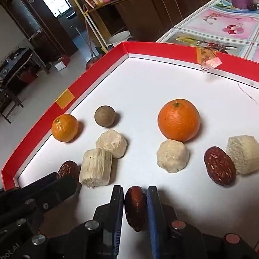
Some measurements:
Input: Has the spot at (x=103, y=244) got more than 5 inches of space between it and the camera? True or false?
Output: False.
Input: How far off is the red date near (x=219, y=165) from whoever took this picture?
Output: 4.0 inches.
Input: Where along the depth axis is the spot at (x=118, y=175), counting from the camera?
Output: 5.6 inches.
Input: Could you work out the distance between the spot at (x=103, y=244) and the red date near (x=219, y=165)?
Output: 3.3 inches.
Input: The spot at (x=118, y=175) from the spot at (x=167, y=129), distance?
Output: 2.2 inches.
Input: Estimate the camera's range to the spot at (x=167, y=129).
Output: 4.9 inches.
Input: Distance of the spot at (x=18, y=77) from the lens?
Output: 128.2 inches.
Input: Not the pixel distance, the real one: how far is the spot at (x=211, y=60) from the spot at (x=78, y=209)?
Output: 7.4 inches.
